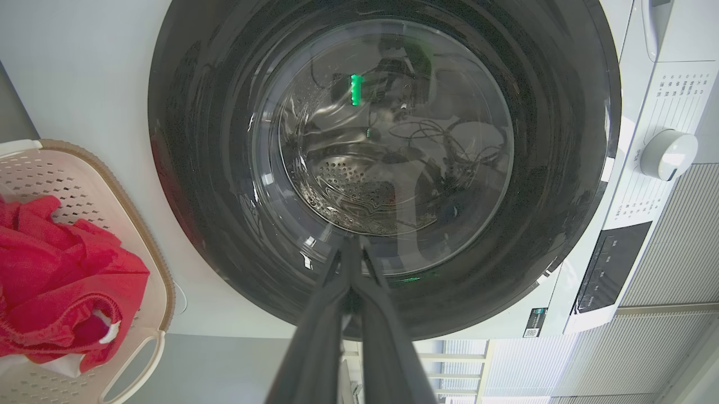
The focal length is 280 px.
[request] Could you estimate how far pixel (545, 289) is from the camera?
[reply] 13.8 inches
[request] Judging by depth only, is pixel (117, 191) nearer to the viewer than pixel (623, 40)?
[reply] Nope
[request] distance from camera to pixel (192, 214)?
[reply] 12.1 inches
